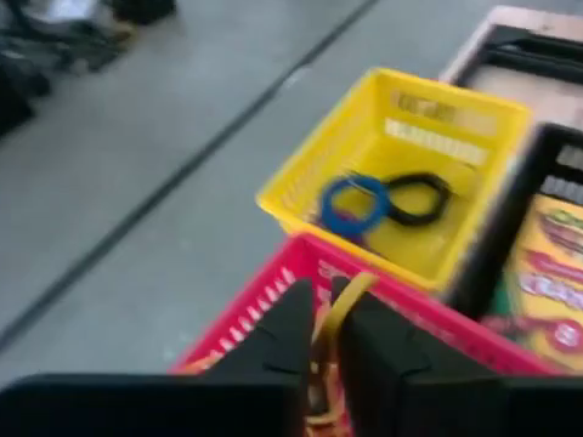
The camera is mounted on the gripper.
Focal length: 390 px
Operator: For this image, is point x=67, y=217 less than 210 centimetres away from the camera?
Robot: yes
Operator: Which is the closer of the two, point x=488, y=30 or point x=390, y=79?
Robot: point x=390, y=79
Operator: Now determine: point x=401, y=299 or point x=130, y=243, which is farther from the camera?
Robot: point x=130, y=243
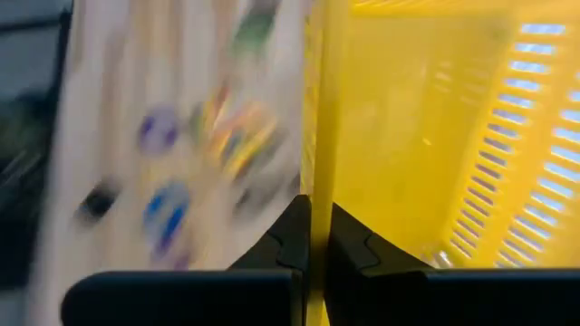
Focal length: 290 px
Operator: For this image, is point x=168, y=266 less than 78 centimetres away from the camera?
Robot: yes
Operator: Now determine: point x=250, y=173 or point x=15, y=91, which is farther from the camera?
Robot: point x=15, y=91
